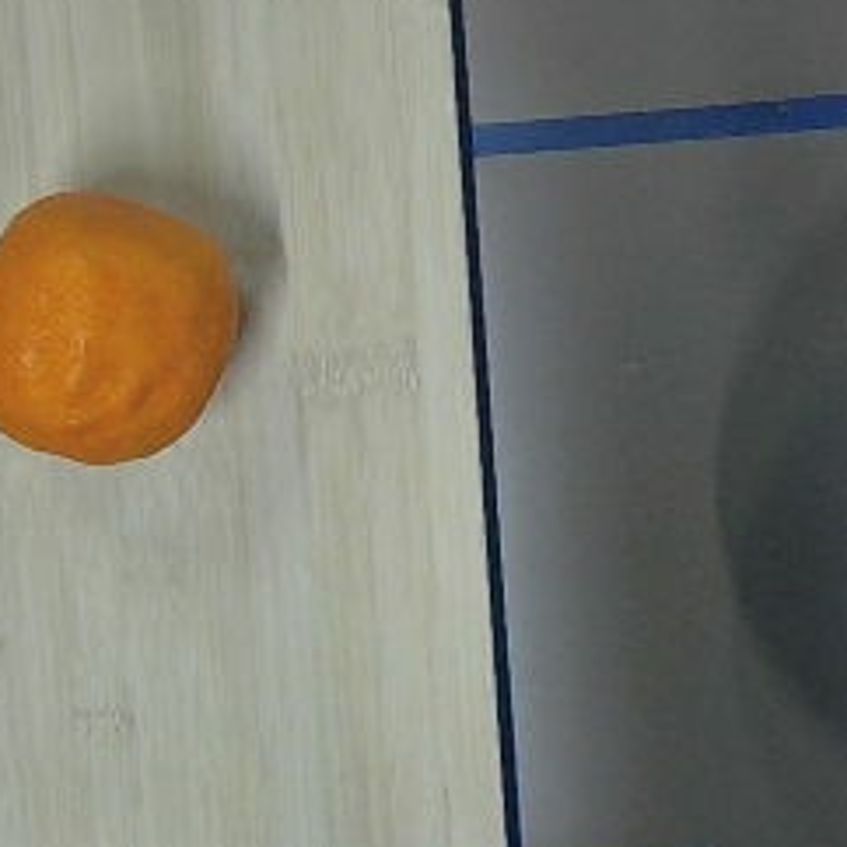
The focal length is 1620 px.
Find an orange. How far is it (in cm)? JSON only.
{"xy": [103, 330], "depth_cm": 42.5}
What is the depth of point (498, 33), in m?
0.50
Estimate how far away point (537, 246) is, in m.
0.50
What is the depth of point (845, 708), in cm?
52.1
